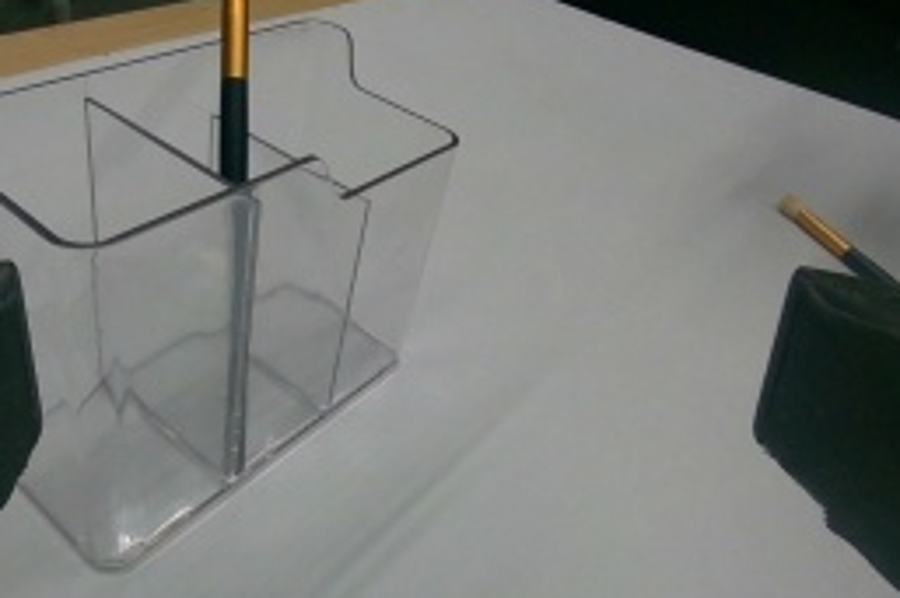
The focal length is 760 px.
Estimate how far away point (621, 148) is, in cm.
44.2
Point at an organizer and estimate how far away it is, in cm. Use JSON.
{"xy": [222, 295], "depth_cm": 16.7}
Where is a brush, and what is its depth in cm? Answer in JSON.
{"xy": [831, 239], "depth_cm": 38.0}
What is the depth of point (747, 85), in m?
0.552
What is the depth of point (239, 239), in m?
0.161
